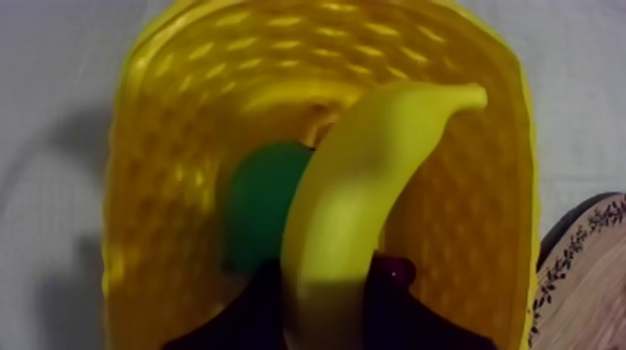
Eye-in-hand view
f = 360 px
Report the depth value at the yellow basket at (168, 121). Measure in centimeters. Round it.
18 centimetres

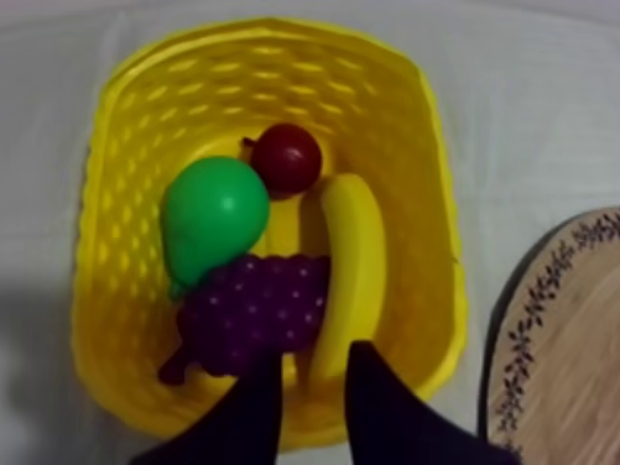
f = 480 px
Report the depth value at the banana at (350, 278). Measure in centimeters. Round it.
28 centimetres

